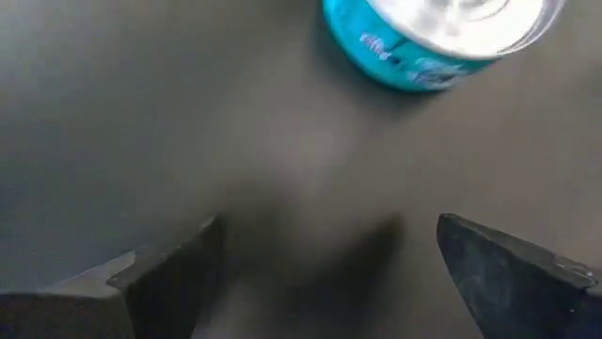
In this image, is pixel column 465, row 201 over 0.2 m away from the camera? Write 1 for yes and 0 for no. 0
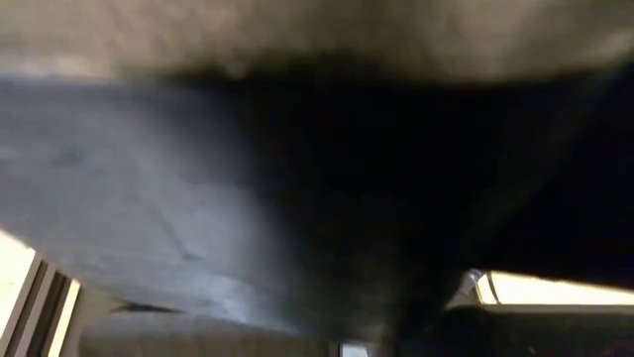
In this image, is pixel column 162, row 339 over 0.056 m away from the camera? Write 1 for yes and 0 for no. 0
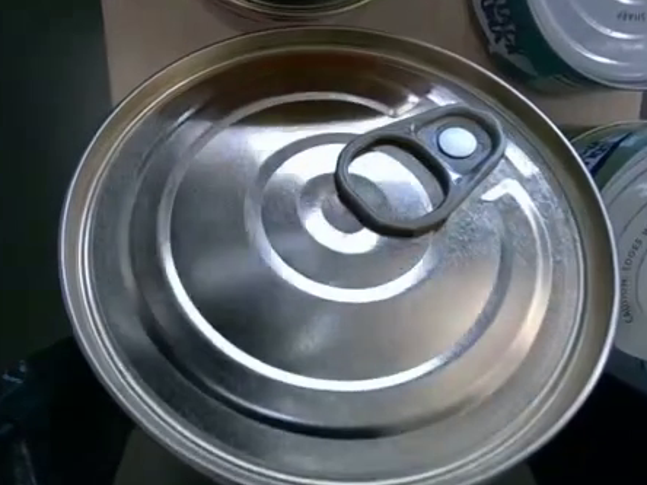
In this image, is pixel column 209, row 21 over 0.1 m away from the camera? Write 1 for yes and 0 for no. 1
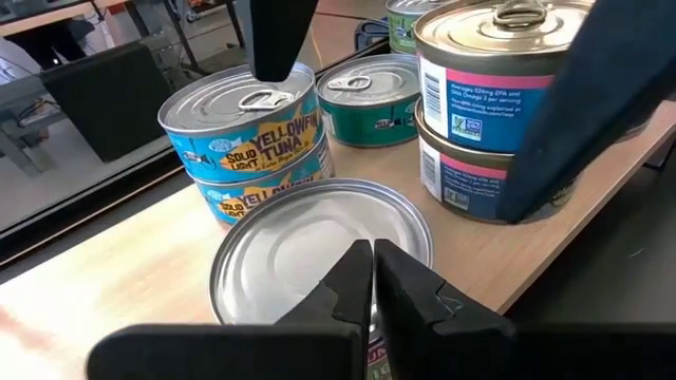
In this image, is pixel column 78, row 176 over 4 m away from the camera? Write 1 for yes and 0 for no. 0
